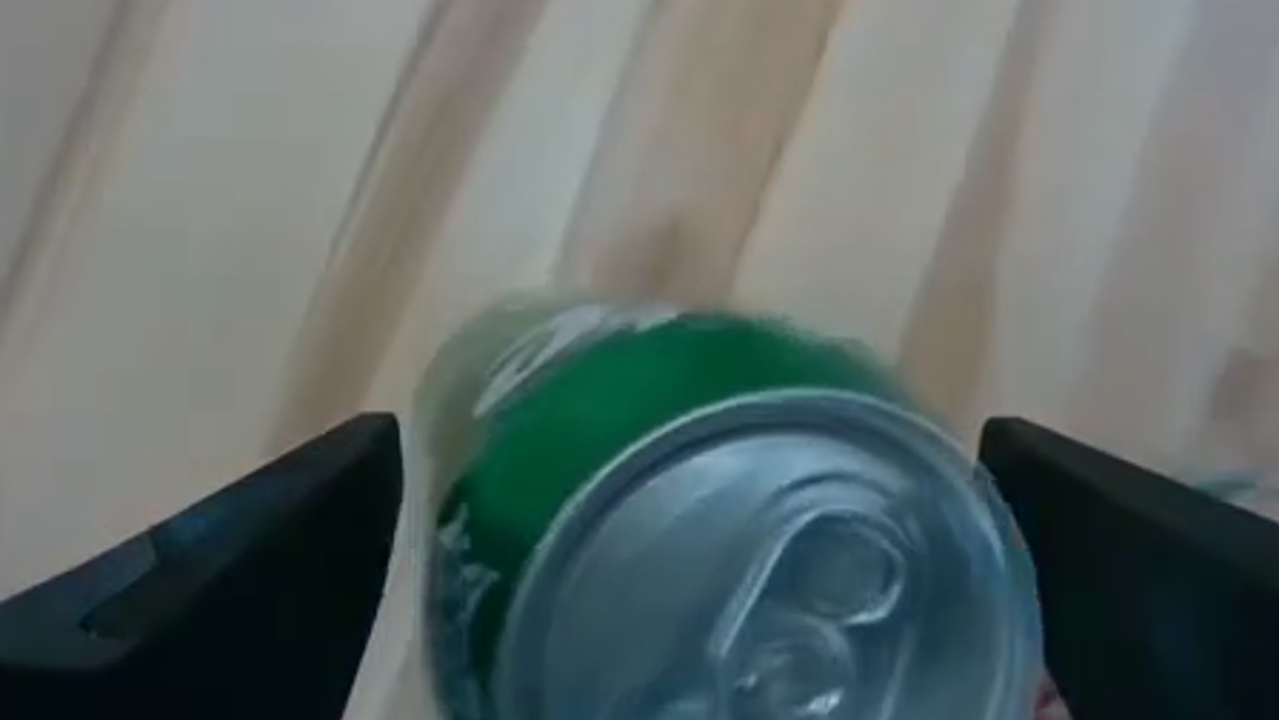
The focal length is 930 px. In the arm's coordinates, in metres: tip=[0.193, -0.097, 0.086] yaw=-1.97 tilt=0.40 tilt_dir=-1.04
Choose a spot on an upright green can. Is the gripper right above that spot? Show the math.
Upright green can: pixel (729, 527)
Spot straight below the gripper: (693, 456)
Error right in the picture ≈ -0.006 m, ignoring height (the point only appears right of the landing spot because of the viewpoint)
Error up in the picture ≈ 0.000 m
Picture right, in the arm's axes = (cos(yaw), sin(yaw)) = (cos(-1.97), sin(-1.97)) = (-0.389, -0.921)
Picture up, in the arm's axes = (-sin(yaw), cos(yaw)) = (0.921, -0.389)
Move = error right × picture right + error up × picture up = -0.006 × (-0.389, -0.921) + 0.000 × (0.921, -0.389) = (0.002, 0.006) m
New position = tip + move = (0.193, -0.097) + (0.002, 0.006) = (0.195, -0.091) m
Length of the move = √(0.002² + 0.006²) = 0.006 m
Lined up (within 0.02 m)? 0.006 < 0.02, so yes
